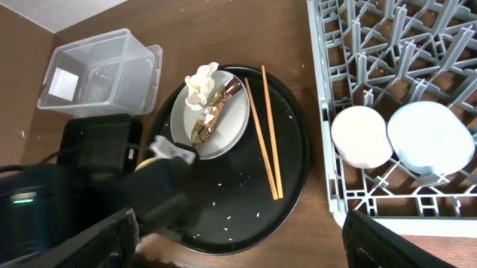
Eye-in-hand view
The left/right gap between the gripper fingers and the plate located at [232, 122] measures 10 millimeters left.
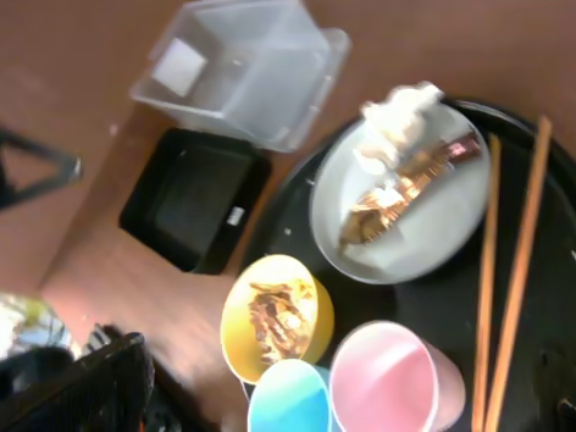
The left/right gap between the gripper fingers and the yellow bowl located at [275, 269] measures 64 millimeters left.
